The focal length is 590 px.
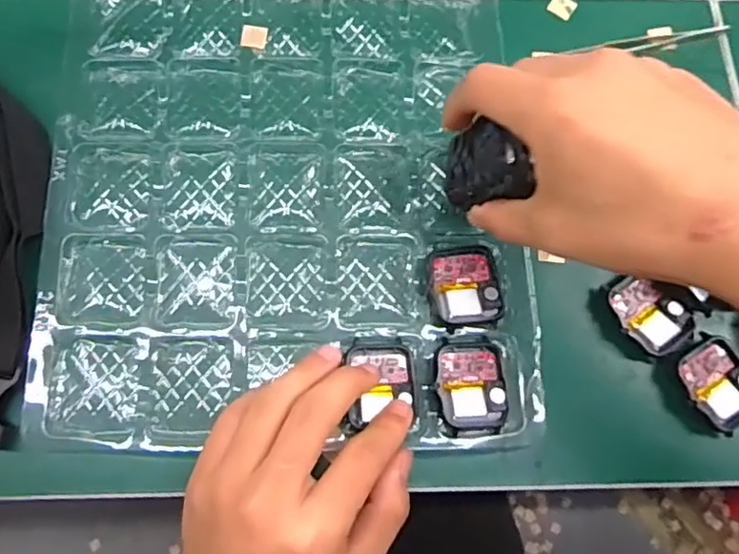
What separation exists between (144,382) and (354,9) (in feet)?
0.846

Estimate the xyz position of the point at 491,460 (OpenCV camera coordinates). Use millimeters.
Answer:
(61, 94, 325)

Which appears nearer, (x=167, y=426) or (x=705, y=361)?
(x=167, y=426)

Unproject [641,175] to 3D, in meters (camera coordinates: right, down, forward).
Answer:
(0.096, -0.037, 0.225)

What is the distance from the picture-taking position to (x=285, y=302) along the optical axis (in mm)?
321

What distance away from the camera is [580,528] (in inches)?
40.86

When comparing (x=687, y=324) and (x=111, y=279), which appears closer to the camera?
(x=111, y=279)

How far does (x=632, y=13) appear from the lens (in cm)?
40.3

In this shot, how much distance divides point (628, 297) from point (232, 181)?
230 mm

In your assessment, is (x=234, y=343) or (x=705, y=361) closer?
(x=234, y=343)

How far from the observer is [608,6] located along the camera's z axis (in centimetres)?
40.1

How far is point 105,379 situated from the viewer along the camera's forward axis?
0.297 metres

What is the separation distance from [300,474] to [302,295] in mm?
97

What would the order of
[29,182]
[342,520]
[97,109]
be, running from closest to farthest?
[342,520], [29,182], [97,109]

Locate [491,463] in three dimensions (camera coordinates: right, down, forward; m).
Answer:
(0.061, 0.096, 0.324)

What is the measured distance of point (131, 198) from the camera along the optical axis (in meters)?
0.319

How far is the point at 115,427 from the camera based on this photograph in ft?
0.965

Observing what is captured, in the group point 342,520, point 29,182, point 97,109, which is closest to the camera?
point 342,520

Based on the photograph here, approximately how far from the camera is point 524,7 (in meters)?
0.386

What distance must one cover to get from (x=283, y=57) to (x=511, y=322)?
0.675 feet

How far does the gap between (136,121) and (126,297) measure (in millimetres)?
106

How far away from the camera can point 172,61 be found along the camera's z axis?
0.340 meters

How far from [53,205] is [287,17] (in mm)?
182
